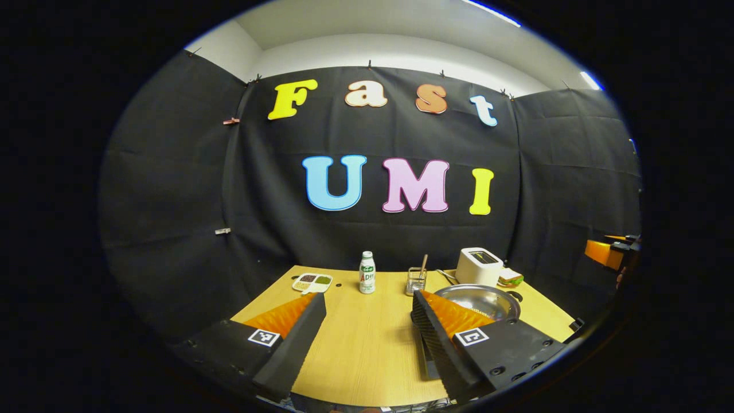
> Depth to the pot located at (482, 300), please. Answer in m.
0.450 m
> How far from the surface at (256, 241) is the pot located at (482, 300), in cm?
112.1 cm
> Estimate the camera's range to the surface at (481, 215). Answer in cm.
92.8 cm
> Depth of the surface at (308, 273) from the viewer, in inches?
31.5 in
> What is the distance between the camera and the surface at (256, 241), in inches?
35.6 in
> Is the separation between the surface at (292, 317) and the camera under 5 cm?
nope
